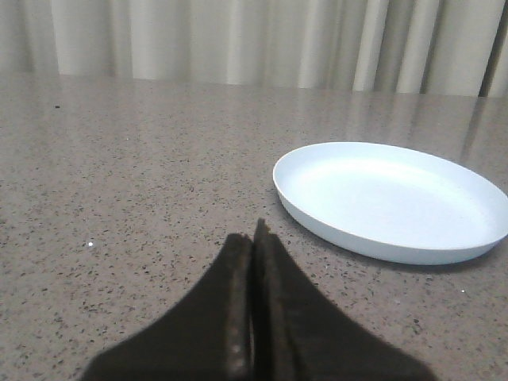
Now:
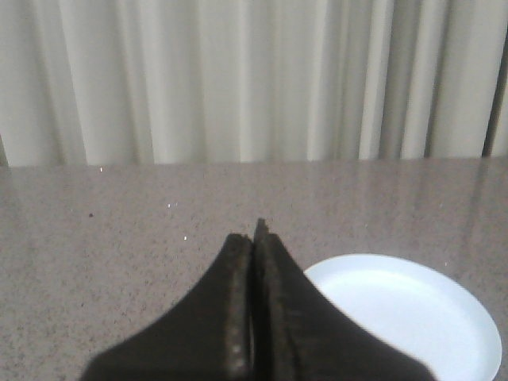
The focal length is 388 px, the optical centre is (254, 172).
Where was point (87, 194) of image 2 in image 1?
[56, 94]
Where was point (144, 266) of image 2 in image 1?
[114, 146]
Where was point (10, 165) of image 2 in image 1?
out of view
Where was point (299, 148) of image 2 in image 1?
[291, 76]
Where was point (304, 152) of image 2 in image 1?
[295, 80]
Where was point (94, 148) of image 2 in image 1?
[68, 55]
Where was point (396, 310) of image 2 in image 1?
[393, 191]
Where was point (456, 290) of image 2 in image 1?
[461, 172]
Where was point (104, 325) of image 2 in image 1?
[61, 185]
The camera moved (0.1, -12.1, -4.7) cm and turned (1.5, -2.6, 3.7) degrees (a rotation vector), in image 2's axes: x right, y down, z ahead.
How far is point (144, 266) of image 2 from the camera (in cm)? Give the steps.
Match in image 1: (114, 146)
Lens distortion: small
With the camera's turn undone = (114, 146) rotated by (-1.5, 2.6, -3.7) degrees = (133, 165)
Disparity in y = 165 - 266 = -101 px
Pixels from centre = 165 - 172 = -7 px
Depth = (focal length * move down - pixels from centre * move ahead) / disparity = (388 * (-12.1) - (-7) * (-4.7)) / (-101) = (-4694.8 - 32.9) / (-101) = -4727.7 / (-101) = 46.8 cm
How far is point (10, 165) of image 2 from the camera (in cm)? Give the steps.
Match in image 1: out of view, so can't triangulate
Estimated depth: about 78.9 cm
